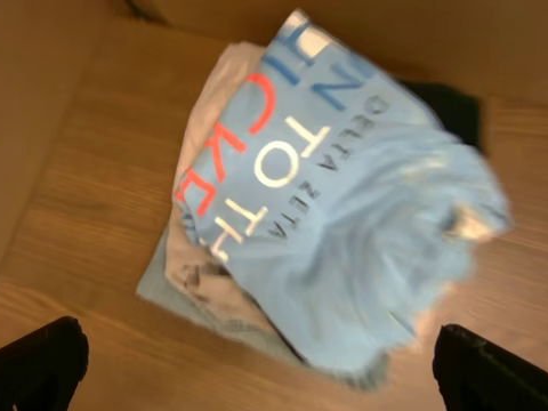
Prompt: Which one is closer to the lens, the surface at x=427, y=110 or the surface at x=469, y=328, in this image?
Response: the surface at x=427, y=110

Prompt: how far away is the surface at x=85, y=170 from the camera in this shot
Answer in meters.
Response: approx. 0.457 m

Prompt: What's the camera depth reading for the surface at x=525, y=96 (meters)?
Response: approx. 0.422 m

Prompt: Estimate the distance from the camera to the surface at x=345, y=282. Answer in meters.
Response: approx. 0.287 m

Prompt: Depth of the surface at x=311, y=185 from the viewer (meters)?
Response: approx. 0.304 m

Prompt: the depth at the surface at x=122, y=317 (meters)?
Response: approx. 0.410 m

